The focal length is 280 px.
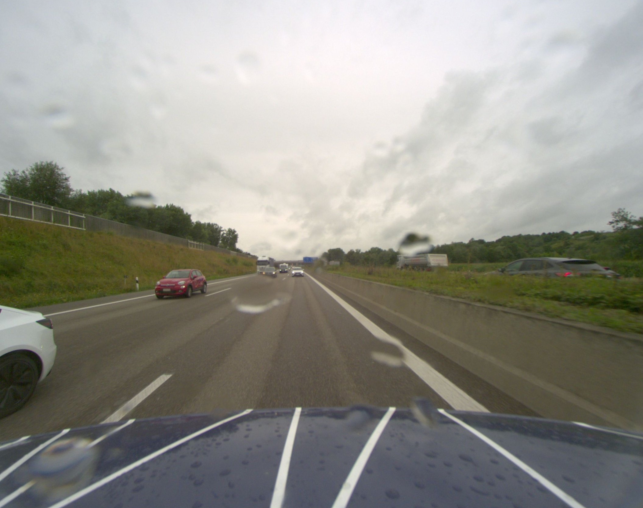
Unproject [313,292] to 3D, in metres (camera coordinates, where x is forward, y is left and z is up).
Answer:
(17.37, 0.60, -2.41)

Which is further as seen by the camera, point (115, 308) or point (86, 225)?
point (86, 225)

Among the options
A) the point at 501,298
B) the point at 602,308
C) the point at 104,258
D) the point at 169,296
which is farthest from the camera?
the point at 104,258

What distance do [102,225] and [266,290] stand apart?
29.2 m

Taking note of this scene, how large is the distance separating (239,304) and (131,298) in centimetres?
849

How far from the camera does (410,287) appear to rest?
8.89 meters

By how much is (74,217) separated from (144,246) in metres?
9.40

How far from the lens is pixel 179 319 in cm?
887

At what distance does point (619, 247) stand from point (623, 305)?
116066 mm

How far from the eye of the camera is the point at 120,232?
37.3m

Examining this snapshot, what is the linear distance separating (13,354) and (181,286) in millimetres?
12212

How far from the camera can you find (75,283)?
1879cm

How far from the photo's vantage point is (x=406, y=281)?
1153 cm

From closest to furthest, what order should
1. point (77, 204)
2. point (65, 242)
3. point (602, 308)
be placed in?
1. point (602, 308)
2. point (65, 242)
3. point (77, 204)

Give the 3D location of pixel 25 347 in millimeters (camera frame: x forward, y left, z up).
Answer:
(2954, 3510, -1099)

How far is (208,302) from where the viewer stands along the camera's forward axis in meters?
13.5

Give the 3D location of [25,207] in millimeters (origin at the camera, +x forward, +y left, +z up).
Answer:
(23600, 27313, 4313)

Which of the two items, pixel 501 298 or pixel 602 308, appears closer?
pixel 602 308

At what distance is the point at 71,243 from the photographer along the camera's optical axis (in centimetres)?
2457

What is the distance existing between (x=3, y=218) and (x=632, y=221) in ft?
432

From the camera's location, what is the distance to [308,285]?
76.9 ft

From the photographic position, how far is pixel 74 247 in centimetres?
2388
